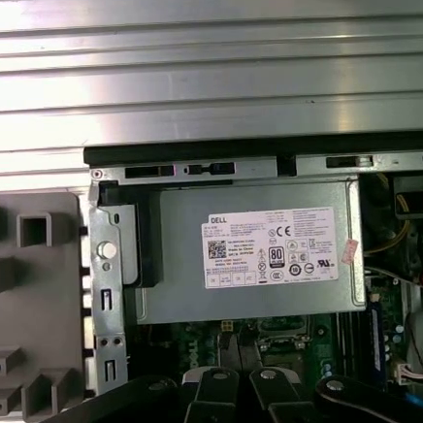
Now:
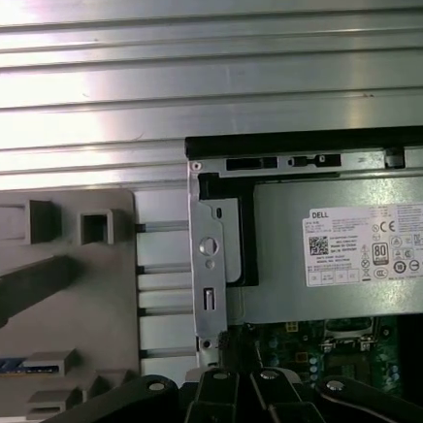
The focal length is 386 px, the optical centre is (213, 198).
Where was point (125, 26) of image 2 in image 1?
[70, 34]
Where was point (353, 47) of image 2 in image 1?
[293, 54]
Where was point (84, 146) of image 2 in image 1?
[31, 151]
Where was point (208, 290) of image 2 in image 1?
[105, 291]
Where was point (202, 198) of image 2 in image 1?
[100, 204]
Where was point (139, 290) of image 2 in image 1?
[83, 291]
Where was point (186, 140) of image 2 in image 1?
[86, 149]
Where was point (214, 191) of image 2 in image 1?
[113, 198]
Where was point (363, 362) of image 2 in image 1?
[298, 361]
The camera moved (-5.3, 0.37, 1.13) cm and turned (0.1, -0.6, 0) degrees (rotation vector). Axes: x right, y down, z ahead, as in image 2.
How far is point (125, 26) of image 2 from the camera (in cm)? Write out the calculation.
In image 1: (70, 34)
Lens distortion: small
Corrected for the turn = (70, 34) rotated by (-0.1, 0.6, 0) degrees = (75, 35)
Disparity in x = 75 − 125 = -50 px
Pixels from centre = 75 − 213 = -138 px
Depth = (focal length × move right − pixels from centre × move ahead) ÷ disparity = (386 × (-5.3) − (-138) × 1.13) ÷ (-50) = (-2045.8 − (-155.94)) ÷ (-50) = -1889.86 ÷ (-50) = 37.8 cm
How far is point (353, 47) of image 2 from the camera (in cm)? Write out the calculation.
In image 1: (293, 54)
Lens distortion: small
Corrected for the turn = (293, 54) rotated by (-0.1, 0.6, 0) degrees = (297, 54)
Disparity in x = 297 − 353 = -56 px
Pixels from centre = 297 − 213 = 84 px
Depth = (focal length × move right − pixels from centre × move ahead) ÷ disparity = (386 × (-5.3) − 84 × 1.13) ÷ (-56) = (-2045.8 − 94.92) ÷ (-56) = -2140.72 ÷ (-56) = 38.2 cm
